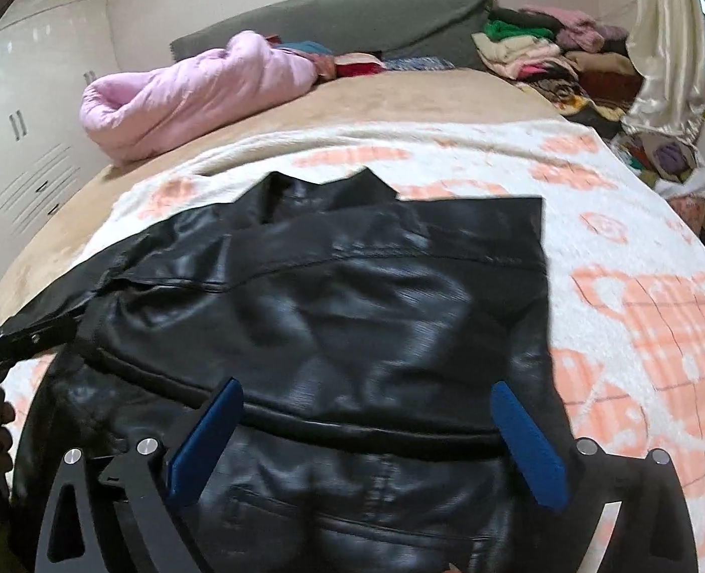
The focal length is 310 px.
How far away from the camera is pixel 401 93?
2.711 ft

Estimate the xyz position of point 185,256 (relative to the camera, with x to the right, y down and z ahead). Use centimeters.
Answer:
(-14.8, -2.8, 24.5)

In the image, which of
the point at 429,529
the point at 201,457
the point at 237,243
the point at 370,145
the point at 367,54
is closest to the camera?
the point at 201,457

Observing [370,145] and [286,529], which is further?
[370,145]

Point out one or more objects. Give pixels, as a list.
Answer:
- pale satin curtain (666, 47)
- bed (646, 318)

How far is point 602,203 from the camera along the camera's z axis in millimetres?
283

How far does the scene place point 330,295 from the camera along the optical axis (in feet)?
0.643

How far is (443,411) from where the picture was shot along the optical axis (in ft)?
0.444

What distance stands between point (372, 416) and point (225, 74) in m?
1.043

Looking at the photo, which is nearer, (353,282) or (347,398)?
(347,398)

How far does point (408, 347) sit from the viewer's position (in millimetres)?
156

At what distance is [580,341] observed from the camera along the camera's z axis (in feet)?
0.555

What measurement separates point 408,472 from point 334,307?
106mm

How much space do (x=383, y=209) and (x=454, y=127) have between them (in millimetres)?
416

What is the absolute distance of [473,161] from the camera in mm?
387

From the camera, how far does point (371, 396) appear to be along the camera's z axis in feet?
0.474

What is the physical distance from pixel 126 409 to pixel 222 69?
989mm

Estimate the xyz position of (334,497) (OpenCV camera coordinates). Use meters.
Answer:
(-0.010, 0.105, 0.128)
